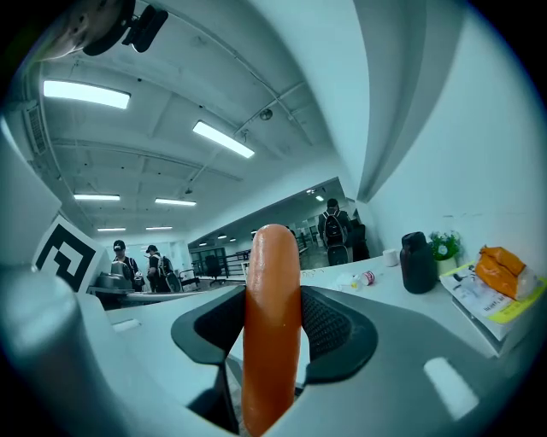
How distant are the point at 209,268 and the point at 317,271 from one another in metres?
4.251

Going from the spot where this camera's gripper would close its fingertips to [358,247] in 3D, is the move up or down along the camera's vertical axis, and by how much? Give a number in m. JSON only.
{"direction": "down", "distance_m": 0.386}

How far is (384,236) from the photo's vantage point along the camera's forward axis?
4.778 feet

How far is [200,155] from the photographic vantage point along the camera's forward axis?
2.475 meters

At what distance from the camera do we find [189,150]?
87.87 inches

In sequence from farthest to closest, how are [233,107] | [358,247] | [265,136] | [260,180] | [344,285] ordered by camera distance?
[260,180] → [265,136] → [358,247] → [233,107] → [344,285]

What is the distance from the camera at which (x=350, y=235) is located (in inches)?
63.00

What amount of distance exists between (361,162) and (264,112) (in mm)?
1514

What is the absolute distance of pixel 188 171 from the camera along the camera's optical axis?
2999 millimetres

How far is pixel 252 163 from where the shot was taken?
323.0 cm

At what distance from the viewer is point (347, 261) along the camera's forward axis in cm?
153.6

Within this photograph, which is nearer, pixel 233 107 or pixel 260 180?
pixel 233 107

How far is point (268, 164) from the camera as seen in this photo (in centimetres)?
336.0

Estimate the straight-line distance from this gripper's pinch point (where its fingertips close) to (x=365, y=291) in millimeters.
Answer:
617

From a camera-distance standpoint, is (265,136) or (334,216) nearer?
(334,216)

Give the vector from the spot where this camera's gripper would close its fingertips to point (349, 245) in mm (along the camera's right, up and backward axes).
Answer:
(1025, -294, -1479)

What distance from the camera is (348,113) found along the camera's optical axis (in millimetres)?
618

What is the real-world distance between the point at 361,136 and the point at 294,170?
2.454 metres

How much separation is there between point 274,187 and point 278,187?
0.100 meters

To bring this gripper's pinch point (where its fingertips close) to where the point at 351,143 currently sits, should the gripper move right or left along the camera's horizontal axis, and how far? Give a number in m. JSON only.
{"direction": "right", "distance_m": 0.688}

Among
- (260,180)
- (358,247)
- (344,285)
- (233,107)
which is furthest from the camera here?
(260,180)

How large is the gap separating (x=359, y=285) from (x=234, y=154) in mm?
3173

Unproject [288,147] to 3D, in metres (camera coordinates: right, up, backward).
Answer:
(0.353, 1.722, -2.824)

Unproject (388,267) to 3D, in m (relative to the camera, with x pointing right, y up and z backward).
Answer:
(0.674, -0.281, -0.587)

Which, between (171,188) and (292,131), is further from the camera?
(171,188)

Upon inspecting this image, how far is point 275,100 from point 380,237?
2.576 meters

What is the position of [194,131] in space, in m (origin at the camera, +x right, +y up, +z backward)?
(-1.074, 1.209, -1.396)
